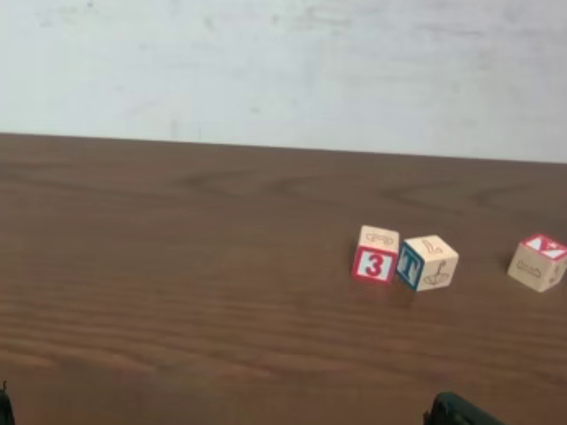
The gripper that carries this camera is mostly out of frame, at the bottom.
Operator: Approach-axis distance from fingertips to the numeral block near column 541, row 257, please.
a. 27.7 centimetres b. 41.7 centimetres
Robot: a
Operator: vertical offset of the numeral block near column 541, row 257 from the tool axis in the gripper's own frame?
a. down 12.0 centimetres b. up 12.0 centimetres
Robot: a
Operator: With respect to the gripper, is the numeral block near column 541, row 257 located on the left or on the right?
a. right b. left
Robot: a
